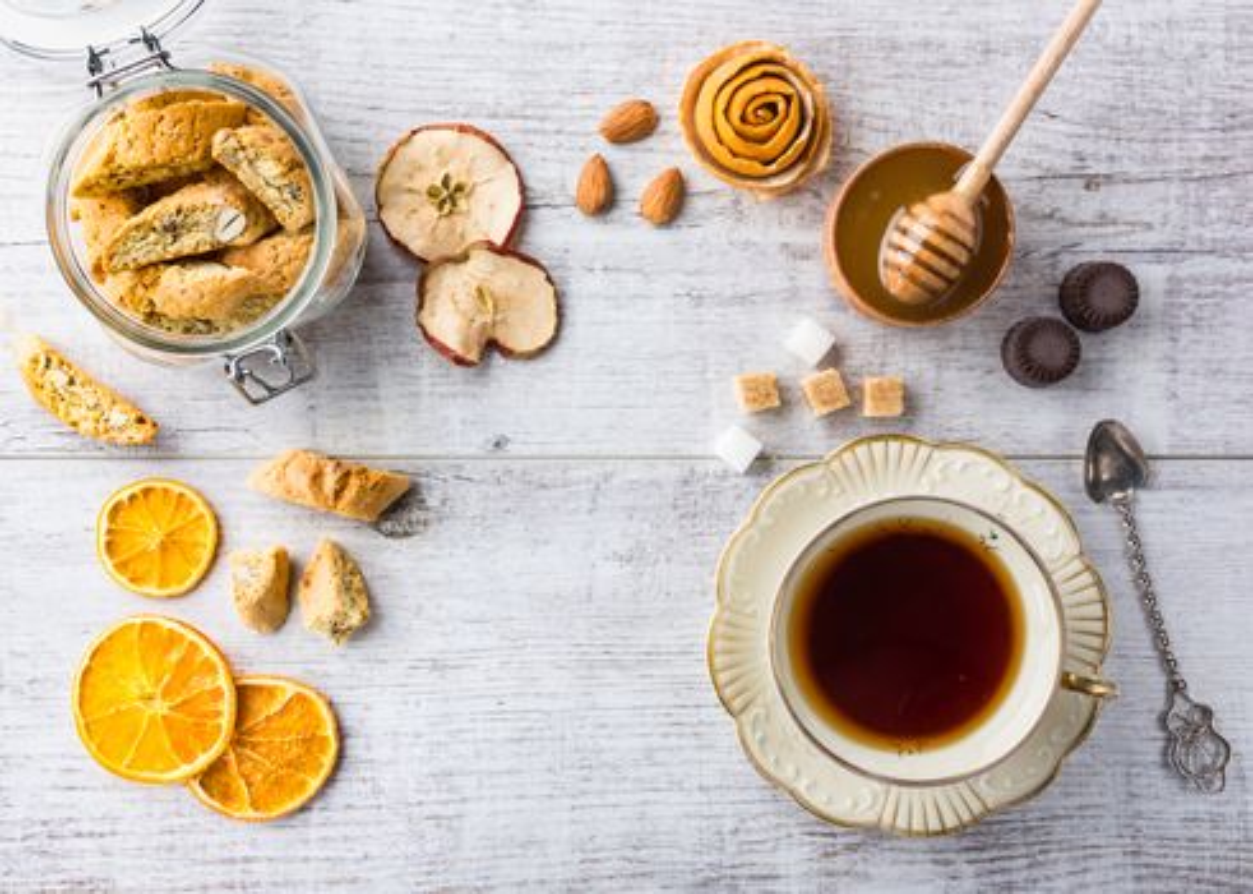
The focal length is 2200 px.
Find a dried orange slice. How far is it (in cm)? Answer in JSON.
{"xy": [154, 701], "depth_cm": 83.7}
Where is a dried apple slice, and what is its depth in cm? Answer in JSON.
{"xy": [447, 192], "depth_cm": 83.3}
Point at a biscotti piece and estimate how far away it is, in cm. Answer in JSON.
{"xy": [154, 146], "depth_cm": 77.3}
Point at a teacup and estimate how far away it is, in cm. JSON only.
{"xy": [1016, 683], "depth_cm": 79.2}
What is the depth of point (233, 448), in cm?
84.7
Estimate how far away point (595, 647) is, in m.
0.846
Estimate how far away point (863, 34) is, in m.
0.837
